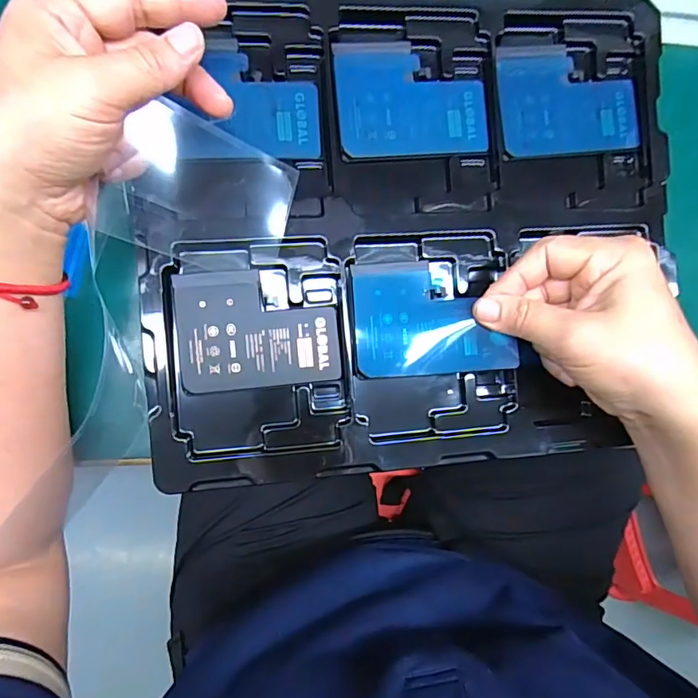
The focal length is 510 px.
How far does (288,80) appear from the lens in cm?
29.7

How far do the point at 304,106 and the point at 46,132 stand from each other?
0.476 ft

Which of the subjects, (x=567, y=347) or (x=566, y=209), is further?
(x=566, y=209)

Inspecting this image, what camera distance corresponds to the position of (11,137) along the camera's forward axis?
19.6 centimetres

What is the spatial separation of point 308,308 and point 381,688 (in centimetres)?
20.0

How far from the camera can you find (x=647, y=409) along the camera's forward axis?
0.814 feet

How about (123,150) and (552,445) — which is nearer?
(123,150)

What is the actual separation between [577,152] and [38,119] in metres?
0.290

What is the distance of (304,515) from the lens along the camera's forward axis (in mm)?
465

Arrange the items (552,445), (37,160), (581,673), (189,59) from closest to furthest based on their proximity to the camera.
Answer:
(37,160) < (189,59) < (581,673) < (552,445)

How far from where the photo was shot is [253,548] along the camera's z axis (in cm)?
43.7

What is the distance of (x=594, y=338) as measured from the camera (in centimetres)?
24.4

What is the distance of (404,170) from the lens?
11.96 inches

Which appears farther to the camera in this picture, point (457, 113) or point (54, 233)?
point (457, 113)

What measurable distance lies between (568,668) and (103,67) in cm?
34.4

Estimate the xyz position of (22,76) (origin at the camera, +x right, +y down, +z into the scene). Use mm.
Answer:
(-123, -102, 194)

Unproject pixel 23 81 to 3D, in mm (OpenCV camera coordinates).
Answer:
(-123, -100, 194)

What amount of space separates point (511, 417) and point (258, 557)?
26.0 cm

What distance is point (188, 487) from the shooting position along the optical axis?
0.890ft

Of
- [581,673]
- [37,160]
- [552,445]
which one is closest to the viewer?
[37,160]

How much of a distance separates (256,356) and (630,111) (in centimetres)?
27.8

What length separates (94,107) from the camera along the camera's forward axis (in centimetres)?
20.2

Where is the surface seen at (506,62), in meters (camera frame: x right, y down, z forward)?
(0.095, -0.172, 0.314)
